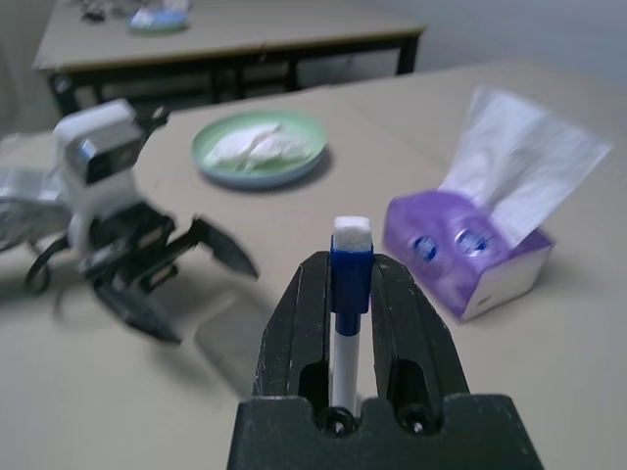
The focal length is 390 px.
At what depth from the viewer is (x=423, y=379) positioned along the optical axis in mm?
77

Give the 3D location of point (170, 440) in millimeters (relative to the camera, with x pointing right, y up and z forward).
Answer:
(-91, -139, 258)

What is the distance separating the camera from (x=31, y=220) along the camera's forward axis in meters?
0.311

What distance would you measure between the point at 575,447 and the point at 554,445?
13mm

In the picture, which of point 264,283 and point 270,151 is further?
point 270,151

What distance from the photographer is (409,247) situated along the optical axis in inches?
14.54

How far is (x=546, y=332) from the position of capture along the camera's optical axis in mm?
334

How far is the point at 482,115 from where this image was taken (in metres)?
0.337

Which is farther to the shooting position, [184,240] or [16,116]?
[16,116]

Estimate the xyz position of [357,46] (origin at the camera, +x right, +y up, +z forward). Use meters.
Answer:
(0.165, 0.615, 1.276)

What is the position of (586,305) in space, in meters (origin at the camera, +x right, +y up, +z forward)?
(0.260, -0.068, 0.358)

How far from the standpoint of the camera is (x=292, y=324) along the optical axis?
0.310ft

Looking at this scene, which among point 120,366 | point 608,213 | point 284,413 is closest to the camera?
point 284,413

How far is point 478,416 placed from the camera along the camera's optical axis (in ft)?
0.204

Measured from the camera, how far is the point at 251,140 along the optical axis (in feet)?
1.688

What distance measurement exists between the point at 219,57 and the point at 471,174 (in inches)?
39.25

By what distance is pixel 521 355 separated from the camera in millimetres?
314

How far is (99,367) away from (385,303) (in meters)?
0.282

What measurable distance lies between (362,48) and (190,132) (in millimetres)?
869

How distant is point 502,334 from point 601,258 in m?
0.177

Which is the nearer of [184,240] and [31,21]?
[184,240]

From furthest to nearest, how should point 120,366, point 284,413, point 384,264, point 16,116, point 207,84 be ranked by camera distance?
1. point 16,116
2. point 207,84
3. point 120,366
4. point 384,264
5. point 284,413

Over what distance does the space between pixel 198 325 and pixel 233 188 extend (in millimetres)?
224
